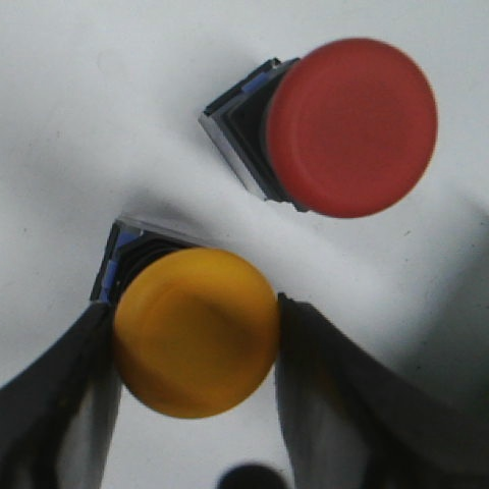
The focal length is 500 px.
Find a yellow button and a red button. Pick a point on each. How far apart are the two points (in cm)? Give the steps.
Yellow button: pixel (197, 320), depth ≈ 10.9 cm
Red button: pixel (352, 121), depth ≈ 10.6 cm
Difference across the image ≈ 5.4 cm
Depth difference = 10.9 − 10.6 = 0.3 cm
Total distance = √(difference across the image² + depth difference²) = √(5.4² + 0.3²) = 5.4 cm
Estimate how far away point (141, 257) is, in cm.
14.7
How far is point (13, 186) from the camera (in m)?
0.168
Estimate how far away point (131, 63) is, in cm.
16.8
